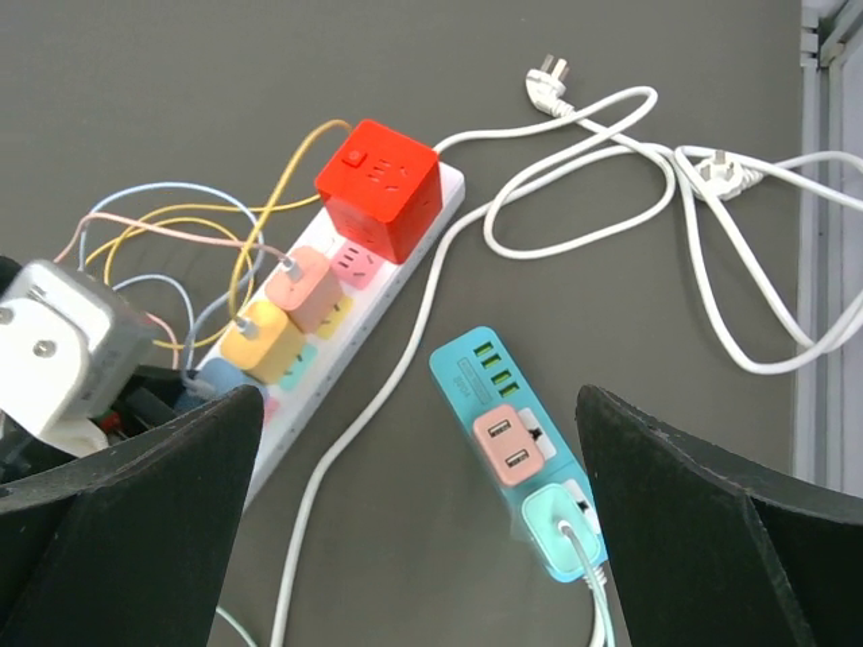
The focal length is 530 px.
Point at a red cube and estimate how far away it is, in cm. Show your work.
Position in the image: (379, 185)
Endpoints: (348, 237), (415, 141)
Span in the image = √((415 - 348)² + (237 - 141)²) = 117 px
Real span ≈ 7.7 cm
Distance = focal length · real span / span in the image = 530 · 7.7 / 117 = 34.9 cm
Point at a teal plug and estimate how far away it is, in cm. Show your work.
Position in the image: (549, 506)
Endpoints: (537, 547), (584, 517)
Span in the image = √((584 - 537)² + (547 - 517)²) = 56 px
Real span ≈ 2.8 cm
Distance = focal length · real span / span in the image = 530 · 2.8 / 56 = 26.5 cm
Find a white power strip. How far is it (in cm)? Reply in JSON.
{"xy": [294, 398], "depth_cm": 34.2}
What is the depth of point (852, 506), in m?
0.078
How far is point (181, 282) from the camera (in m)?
0.410
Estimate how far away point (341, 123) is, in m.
0.446
